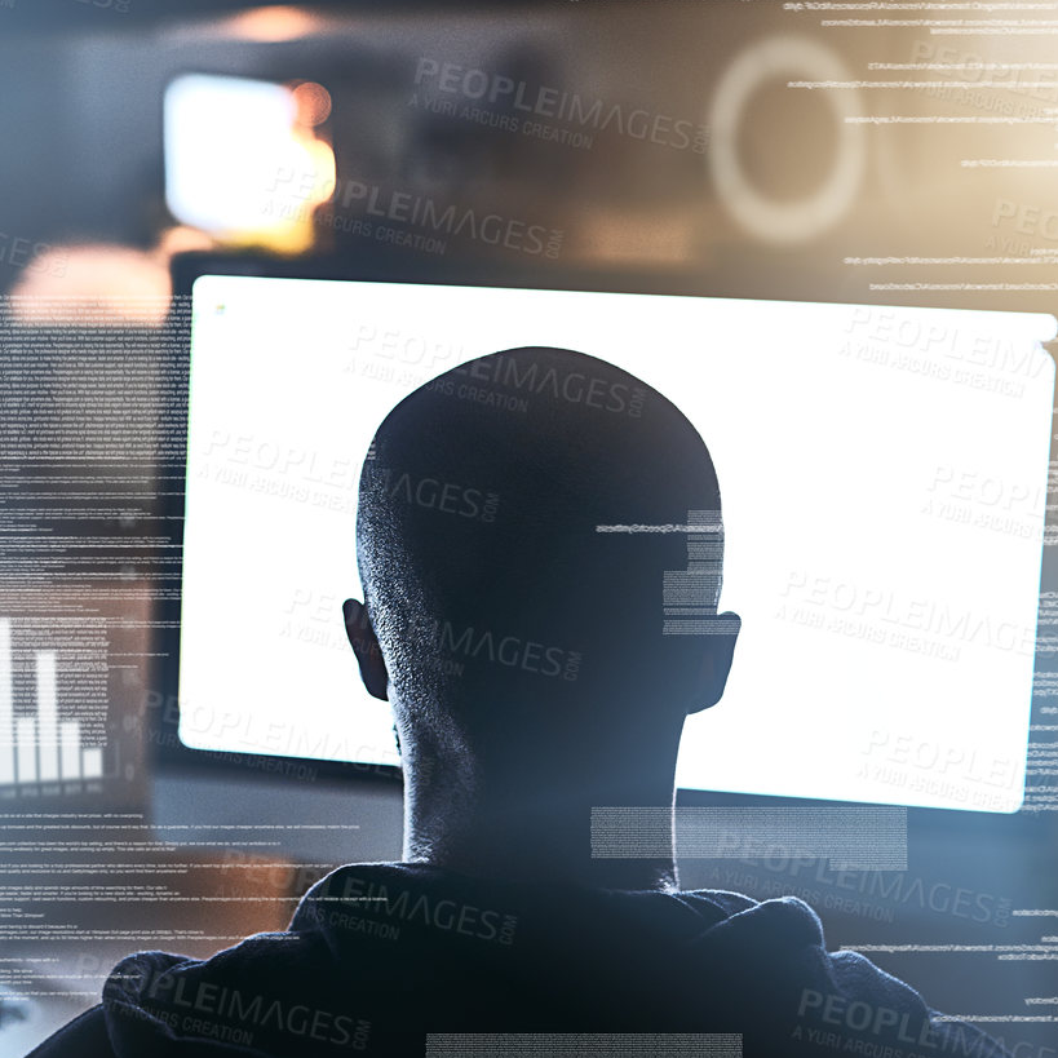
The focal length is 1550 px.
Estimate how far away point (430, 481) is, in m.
0.828
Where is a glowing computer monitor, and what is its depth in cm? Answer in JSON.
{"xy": [801, 476], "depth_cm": 93.2}
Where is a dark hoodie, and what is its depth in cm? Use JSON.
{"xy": [488, 964], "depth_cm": 77.5}
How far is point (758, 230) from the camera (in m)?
1.077
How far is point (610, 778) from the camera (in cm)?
81.8
